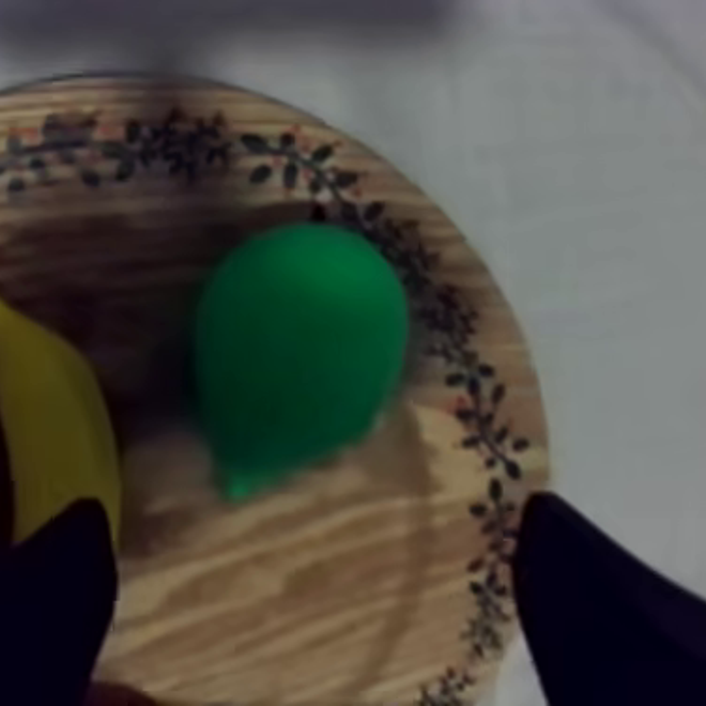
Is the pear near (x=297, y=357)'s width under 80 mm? yes
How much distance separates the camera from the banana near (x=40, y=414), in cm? 19.0 cm
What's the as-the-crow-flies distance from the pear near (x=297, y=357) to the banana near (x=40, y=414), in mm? 76 mm
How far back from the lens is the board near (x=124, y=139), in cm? 20.1 cm
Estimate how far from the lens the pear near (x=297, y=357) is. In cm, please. 17.9 cm
